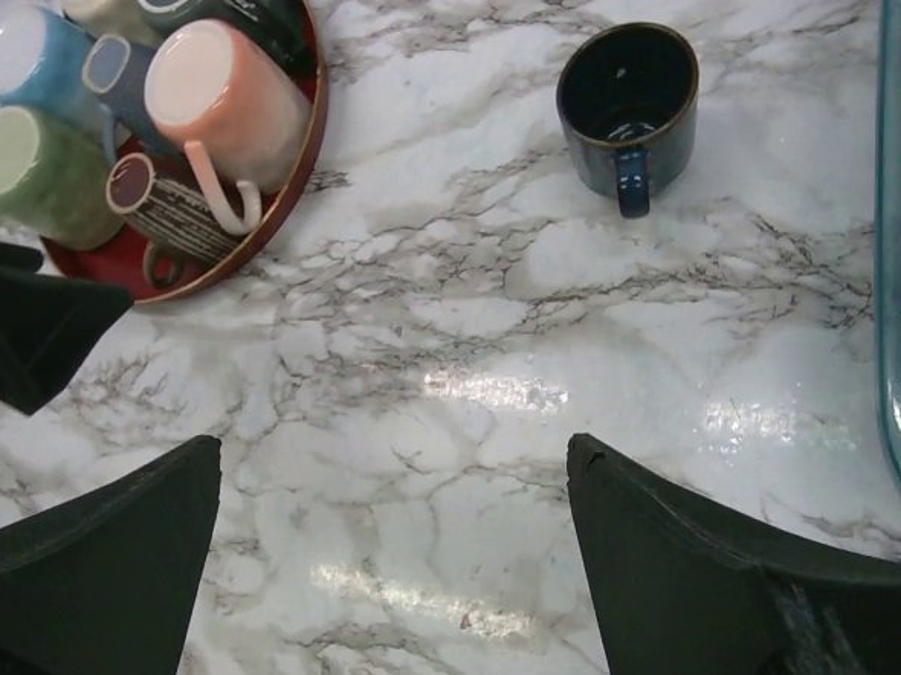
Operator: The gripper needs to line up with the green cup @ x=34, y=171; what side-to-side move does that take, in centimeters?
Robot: Left by 26.5 cm
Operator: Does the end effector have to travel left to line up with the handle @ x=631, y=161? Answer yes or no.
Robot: No
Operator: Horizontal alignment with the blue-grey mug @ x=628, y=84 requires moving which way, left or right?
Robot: Right
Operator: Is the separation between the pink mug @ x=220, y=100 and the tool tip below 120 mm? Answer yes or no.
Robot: No
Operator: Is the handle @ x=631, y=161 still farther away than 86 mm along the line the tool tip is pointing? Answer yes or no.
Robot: Yes
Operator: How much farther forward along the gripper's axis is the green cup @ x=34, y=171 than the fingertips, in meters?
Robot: About 0.303 m
